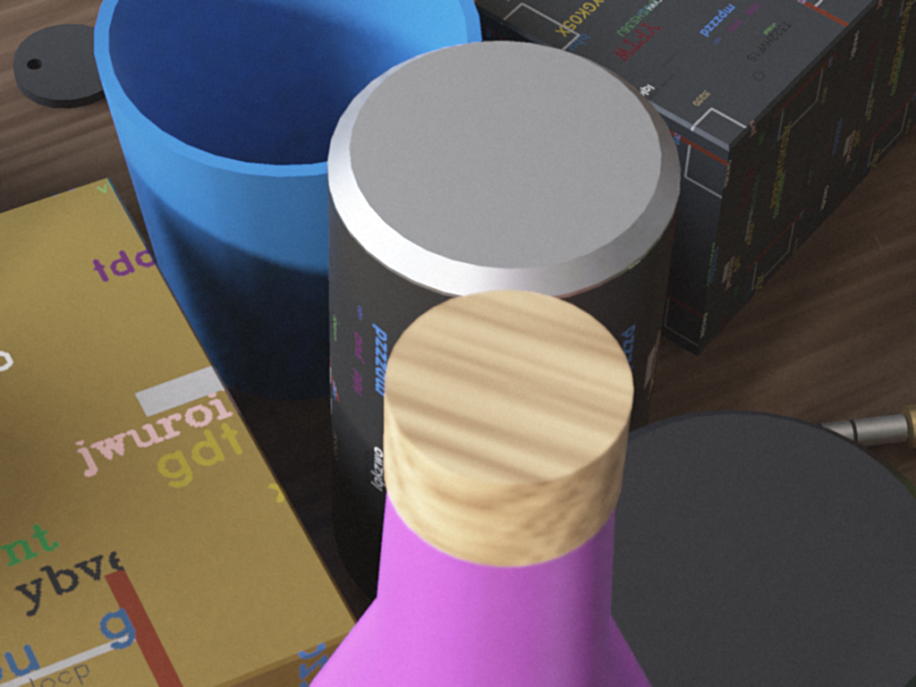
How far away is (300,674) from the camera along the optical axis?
49.1 centimetres

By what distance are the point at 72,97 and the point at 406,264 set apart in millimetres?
210

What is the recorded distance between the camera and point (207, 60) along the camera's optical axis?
60.5 cm

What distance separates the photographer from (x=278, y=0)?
602mm

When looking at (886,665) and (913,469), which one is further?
(913,469)

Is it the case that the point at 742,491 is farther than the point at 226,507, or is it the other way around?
the point at 226,507

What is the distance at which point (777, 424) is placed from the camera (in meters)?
0.474

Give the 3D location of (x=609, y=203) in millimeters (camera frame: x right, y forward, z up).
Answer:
(28, 490, 26)

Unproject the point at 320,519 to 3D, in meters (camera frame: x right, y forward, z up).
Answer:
(-0.030, 0.593, -0.039)

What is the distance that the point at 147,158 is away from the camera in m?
0.553

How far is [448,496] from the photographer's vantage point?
319mm

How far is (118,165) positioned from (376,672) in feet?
1.038

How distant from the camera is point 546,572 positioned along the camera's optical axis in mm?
331

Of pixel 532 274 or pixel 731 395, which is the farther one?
pixel 731 395

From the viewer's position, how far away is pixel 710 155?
1.886 ft

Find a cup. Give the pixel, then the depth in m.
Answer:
(253, 111), 0.621 m

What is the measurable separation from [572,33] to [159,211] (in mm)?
100

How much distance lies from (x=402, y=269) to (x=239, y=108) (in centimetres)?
14.8
